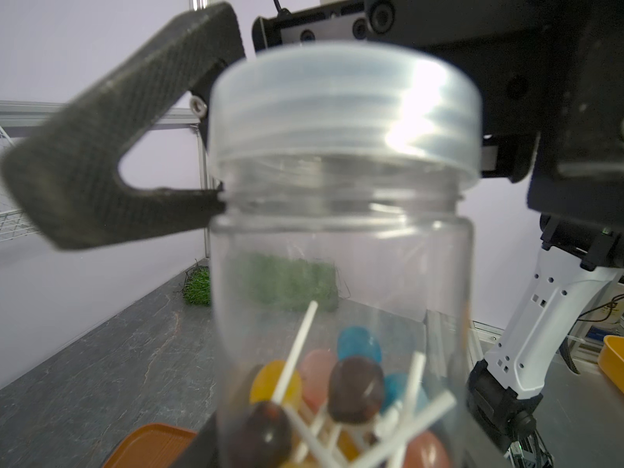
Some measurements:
Report the depth value at point x=78, y=306. -> 56.6 cm
Report the depth value at point x=110, y=449. -> 39.5 cm
Report the depth value at point x=558, y=320. -> 28.4 cm
Report the depth value at point x=196, y=362. -> 52.7 cm
Report the depth value at point x=45, y=348. -> 53.0 cm
